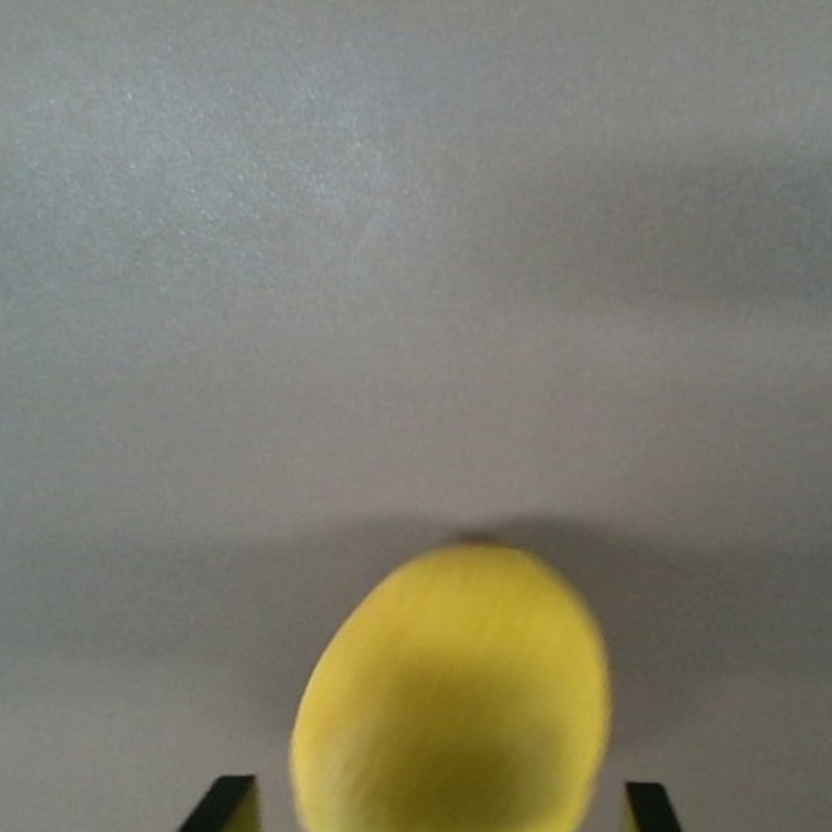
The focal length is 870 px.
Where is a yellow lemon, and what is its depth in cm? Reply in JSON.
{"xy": [455, 728], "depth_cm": 17.9}
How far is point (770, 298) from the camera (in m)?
0.21
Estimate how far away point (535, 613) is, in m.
0.20
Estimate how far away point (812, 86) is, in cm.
19.0
